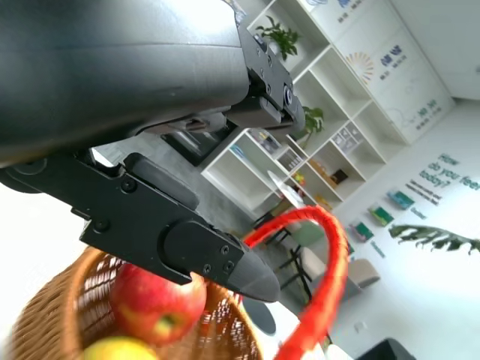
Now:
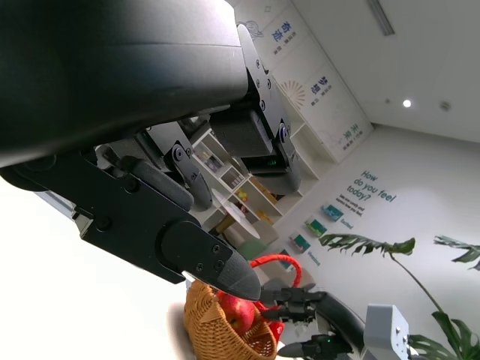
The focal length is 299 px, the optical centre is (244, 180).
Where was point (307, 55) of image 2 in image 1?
[377, 22]
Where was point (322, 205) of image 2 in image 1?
[389, 192]
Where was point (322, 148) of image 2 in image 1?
[391, 127]
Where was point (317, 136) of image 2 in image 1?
[386, 115]
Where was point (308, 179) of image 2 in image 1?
[373, 162]
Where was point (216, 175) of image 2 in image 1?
[272, 156]
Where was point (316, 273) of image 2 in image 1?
[380, 266]
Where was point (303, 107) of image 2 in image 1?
[370, 82]
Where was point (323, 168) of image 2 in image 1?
[391, 150]
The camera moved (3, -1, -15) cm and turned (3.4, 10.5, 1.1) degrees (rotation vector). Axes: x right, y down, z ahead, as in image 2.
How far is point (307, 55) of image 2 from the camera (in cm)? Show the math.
Same point in image 1: (377, 22)
Lens distortion: small
Corrected for the turn = (377, 22) rotated by (-3.4, -10.5, -1.1) degrees = (310, 51)
Parallax in y = 51 − 55 = -4 px, too small to triangulate
Depth by eye ≈ 359.5 cm
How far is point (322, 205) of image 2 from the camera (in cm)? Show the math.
Same point in image 1: (389, 192)
Lens distortion: small
Corrected for the turn = (389, 192) rotated by (-3.4, -10.5, -1.1) degrees = (327, 206)
Parallax in x = 327 − 322 = 5 px, too small to triangulate
Depth by eye ≈ 374.3 cm
